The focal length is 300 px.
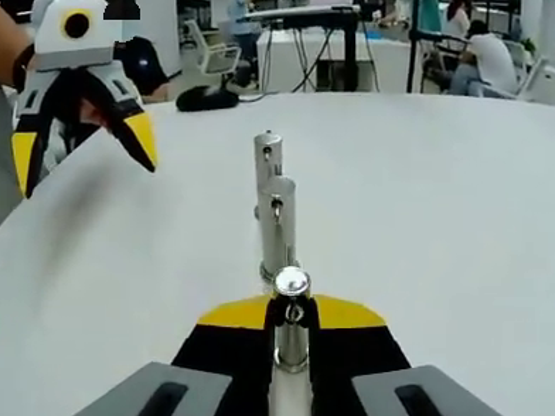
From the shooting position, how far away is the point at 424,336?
141 mm

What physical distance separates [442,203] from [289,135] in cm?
21.1

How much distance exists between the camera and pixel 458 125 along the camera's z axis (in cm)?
41.1

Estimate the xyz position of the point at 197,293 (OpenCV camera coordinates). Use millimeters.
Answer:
(-49, 53, 175)

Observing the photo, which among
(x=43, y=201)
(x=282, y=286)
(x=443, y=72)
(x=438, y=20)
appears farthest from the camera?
(x=443, y=72)

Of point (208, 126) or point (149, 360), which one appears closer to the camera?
point (149, 360)

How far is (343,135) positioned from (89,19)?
32.1cm

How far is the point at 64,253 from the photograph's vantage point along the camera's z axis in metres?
0.195

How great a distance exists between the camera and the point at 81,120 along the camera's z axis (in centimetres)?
26.0

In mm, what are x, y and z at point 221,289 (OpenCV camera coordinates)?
(-34, 51, 179)

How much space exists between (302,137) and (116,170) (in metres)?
0.231

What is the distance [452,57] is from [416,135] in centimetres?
299.5

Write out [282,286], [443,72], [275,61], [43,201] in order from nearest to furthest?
1. [282,286]
2. [43,201]
3. [275,61]
4. [443,72]

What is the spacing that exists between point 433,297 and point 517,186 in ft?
0.681

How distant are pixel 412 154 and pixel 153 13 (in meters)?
4.833

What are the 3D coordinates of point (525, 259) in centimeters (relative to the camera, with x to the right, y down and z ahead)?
(19.0, 4.8, 17.1)

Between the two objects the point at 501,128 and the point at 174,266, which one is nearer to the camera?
the point at 174,266

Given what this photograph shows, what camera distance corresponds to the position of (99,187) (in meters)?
0.281

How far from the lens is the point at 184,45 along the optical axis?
15.233 feet

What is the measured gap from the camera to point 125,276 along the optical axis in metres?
0.184

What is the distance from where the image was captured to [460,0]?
8.444ft

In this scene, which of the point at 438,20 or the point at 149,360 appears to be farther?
the point at 438,20

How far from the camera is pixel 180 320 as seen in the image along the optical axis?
0.159 metres
